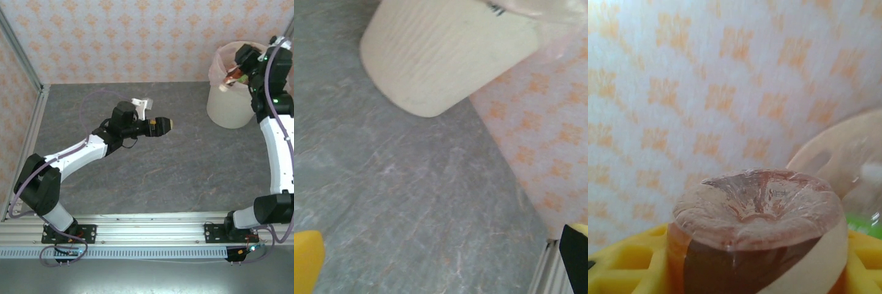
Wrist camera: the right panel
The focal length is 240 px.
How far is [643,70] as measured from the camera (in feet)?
1.254

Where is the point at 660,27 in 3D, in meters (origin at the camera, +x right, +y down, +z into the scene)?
(-0.108, -0.172, 0.352)

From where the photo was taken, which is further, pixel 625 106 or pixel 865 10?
pixel 625 106

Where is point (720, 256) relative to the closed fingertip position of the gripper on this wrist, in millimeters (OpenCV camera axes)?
(-12, -10, -39)

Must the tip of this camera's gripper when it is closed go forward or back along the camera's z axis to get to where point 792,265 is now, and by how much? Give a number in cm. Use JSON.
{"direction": "back", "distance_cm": 4.1}

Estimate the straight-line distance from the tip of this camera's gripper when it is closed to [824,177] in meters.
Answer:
0.326

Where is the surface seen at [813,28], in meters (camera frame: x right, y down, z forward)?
(0.120, -0.182, 0.355)

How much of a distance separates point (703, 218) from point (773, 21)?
357mm

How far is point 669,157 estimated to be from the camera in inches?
18.45

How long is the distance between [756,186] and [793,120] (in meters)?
0.371

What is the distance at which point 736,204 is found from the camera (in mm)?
79

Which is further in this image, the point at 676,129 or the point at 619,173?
the point at 619,173

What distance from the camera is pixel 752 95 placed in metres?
0.410

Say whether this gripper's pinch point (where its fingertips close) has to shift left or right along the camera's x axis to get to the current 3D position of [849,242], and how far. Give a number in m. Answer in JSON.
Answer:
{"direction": "right", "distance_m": 0.027}

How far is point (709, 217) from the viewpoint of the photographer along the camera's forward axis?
0.067 m

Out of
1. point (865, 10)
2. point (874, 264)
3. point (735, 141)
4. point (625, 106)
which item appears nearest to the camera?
point (874, 264)

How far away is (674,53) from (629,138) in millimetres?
176

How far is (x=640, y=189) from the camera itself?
1.659 ft

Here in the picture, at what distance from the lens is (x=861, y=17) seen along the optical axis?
0.348 metres

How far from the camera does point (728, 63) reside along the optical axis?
1.248 ft

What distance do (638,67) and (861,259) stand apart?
396mm

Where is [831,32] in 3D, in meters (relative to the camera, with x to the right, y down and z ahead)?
(0.151, -0.180, 0.359)

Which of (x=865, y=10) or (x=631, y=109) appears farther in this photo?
(x=631, y=109)

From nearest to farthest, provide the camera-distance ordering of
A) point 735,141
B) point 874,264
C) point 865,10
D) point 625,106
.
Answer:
point 874,264 → point 865,10 → point 625,106 → point 735,141

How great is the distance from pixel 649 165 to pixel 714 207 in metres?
0.432

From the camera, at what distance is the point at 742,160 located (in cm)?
47.9

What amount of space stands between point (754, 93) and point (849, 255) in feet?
1.193
